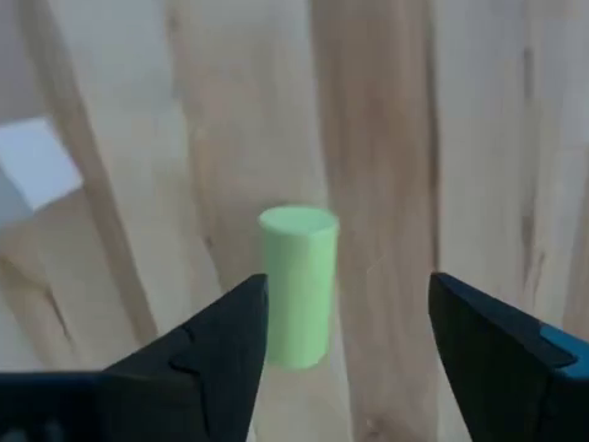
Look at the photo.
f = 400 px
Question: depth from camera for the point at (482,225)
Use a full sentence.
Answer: The depth of the point at (482,225) is 15.6 centimetres.

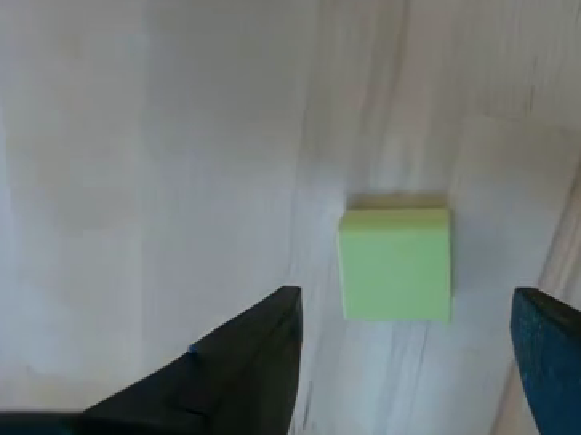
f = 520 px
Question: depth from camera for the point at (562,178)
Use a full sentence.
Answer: The depth of the point at (562,178) is 13.3 centimetres.

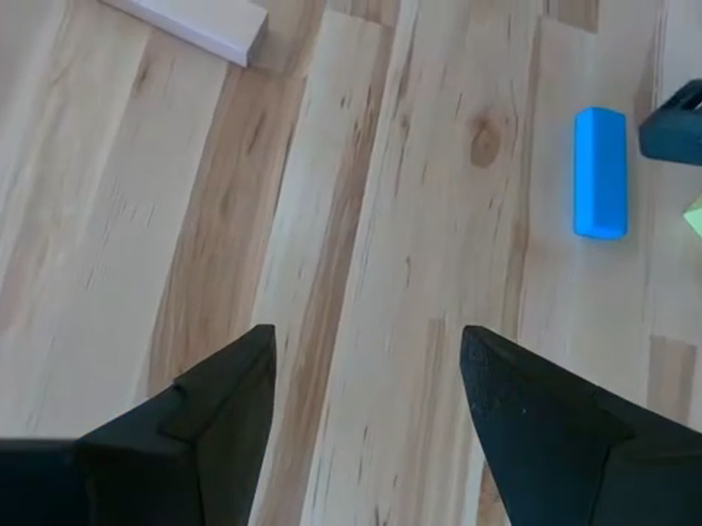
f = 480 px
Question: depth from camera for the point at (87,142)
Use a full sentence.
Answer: The depth of the point at (87,142) is 23.4 centimetres.

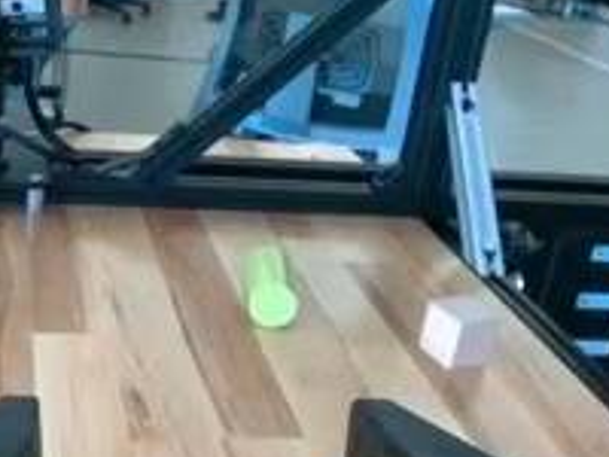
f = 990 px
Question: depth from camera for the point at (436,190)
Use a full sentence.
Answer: The depth of the point at (436,190) is 81.8 centimetres.

